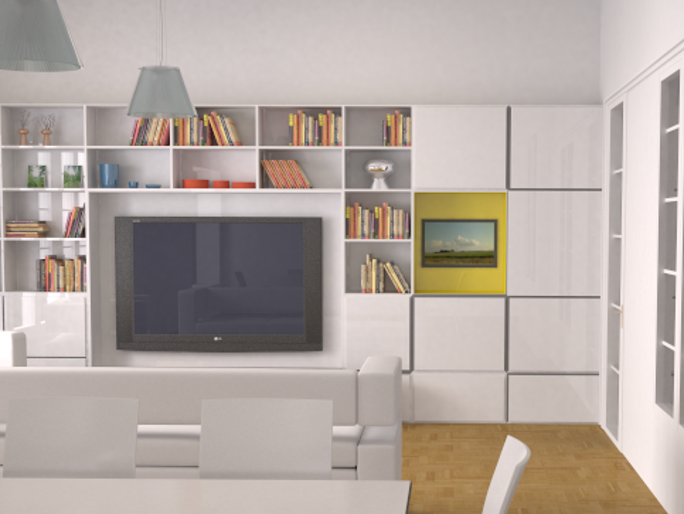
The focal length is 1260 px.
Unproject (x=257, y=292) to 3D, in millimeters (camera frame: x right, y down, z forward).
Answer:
(-675, 286, 10106)

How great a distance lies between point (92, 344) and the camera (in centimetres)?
1007

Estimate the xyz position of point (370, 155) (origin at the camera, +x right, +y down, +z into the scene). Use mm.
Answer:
(230, -811, 10082)

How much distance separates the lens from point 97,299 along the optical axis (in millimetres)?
10200

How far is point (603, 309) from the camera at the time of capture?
9.44m

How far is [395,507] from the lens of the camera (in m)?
3.69

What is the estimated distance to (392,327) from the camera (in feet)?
32.1

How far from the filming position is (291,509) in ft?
12.1

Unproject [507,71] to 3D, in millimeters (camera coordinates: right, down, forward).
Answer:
(1327, -1480, 10055)

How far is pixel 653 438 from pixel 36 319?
5132 mm

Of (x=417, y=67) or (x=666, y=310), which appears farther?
(x=417, y=67)

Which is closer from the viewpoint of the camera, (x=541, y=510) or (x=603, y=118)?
(x=541, y=510)

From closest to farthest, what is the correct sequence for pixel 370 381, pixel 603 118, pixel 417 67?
pixel 370 381
pixel 603 118
pixel 417 67

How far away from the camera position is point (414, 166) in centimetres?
977

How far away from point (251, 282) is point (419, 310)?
1.38 m

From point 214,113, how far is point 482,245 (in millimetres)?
2346

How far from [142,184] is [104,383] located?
4330mm

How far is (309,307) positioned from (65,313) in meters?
1.91

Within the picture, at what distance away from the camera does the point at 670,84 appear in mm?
7008

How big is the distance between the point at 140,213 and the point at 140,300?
0.71 m

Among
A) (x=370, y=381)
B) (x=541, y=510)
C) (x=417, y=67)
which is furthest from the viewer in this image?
(x=417, y=67)

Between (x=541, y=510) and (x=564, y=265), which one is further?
(x=564, y=265)

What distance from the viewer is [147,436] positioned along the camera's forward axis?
615 cm
